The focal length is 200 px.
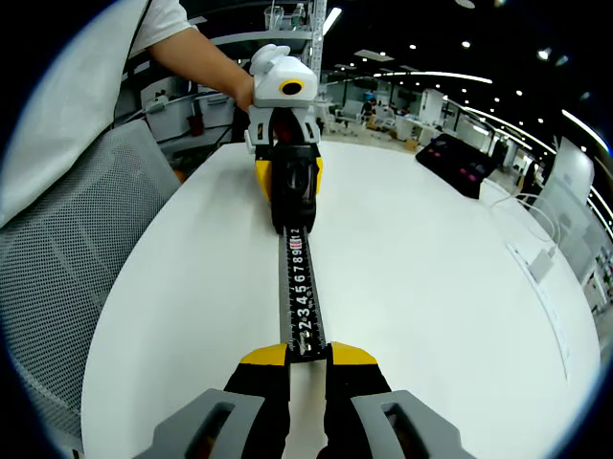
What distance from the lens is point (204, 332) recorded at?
12.7cm

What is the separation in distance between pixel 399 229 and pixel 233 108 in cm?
129.9

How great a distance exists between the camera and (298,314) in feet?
0.416

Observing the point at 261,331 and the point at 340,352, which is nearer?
the point at 340,352

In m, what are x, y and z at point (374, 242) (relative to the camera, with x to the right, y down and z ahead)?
(0.074, 0.001, 0.221)

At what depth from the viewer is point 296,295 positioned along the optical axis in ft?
0.468

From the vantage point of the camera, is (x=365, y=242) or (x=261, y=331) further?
(x=365, y=242)

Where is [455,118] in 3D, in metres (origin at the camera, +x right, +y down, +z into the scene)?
(3.966, -3.348, 3.605)

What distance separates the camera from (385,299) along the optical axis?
16.3cm

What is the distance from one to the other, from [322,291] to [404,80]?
20.737 feet

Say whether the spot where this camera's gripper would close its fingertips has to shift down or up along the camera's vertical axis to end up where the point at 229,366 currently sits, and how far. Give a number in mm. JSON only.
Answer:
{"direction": "down", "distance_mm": 22}

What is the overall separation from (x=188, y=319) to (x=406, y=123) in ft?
16.655

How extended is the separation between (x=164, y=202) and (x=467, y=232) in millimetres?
504

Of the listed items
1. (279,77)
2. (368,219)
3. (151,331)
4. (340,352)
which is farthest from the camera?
(368,219)

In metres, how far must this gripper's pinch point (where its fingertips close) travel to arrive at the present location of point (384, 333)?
0.056

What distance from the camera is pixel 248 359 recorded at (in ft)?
0.260

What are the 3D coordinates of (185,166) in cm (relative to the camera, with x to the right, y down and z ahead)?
(-89.7, -54.9, 121.0)

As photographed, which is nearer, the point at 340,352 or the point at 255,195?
the point at 340,352

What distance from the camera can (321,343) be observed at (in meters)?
0.113

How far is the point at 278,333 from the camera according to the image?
0.136 metres

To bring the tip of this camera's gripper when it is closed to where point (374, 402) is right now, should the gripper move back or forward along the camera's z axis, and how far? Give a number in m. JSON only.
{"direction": "back", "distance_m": 0.077}

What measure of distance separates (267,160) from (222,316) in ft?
0.583

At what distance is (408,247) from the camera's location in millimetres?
218

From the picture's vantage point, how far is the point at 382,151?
539mm

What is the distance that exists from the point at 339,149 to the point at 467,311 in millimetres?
482

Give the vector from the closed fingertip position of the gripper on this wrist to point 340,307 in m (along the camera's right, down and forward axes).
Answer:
(0.022, -0.009, 0.031)

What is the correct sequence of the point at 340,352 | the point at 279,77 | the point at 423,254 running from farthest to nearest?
1. the point at 423,254
2. the point at 279,77
3. the point at 340,352
